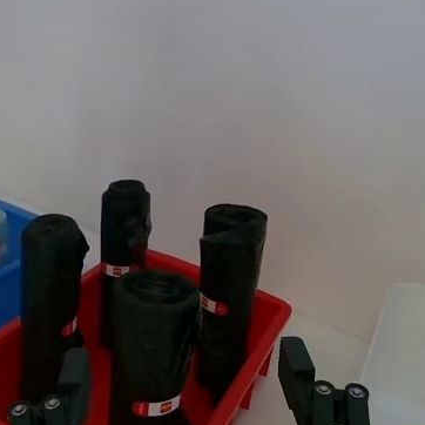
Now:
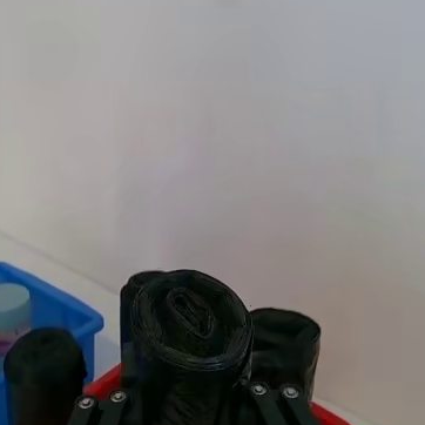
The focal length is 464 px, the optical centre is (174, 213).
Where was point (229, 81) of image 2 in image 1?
[186, 24]
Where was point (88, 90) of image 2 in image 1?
[50, 30]
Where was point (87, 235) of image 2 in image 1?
[46, 170]
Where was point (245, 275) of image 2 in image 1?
[196, 198]
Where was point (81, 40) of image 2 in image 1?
out of view
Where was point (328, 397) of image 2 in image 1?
hidden
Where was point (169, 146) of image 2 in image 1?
[129, 83]
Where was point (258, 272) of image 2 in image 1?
[208, 195]
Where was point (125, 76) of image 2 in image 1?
[87, 17]
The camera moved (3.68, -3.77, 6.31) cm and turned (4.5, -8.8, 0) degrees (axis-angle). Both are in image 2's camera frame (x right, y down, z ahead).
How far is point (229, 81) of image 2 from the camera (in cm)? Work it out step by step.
Same point in image 1: (186, 24)
Lens distortion: small
Corrected for the turn = (186, 24) rotated by (-4.5, 8.8, 0) degrees = (257, 63)
Disparity in x = 257 − 229 = 28 px
Pixels from centre = 257 − 174 = 83 px
Depth = (focal length × move right − pixels from centre × move ahead) / disparity = (464 × 3.68 − 83 × 6.31) / 28 = (1707.52 − 523.73) / 28 = 1183.79 / 28 = 42.3 cm
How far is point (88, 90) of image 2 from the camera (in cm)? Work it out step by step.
Same point in image 1: (50, 30)
Lens distortion: small
Corrected for the turn = (50, 30) rotated by (-4.5, 8.8, 0) degrees = (126, 75)
Disparity in x = 126 − 88 = 38 px
Pixels from centre = 126 − 174 = -48 px
Depth = (focal length × move right − pixels from centre × move ahead) / disparity = (464 × 3.68 − (-48) × 6.31) / 38 = (1707.52 − (-302.88)) / 38 = 2010.4 / 38 = 52.9 cm
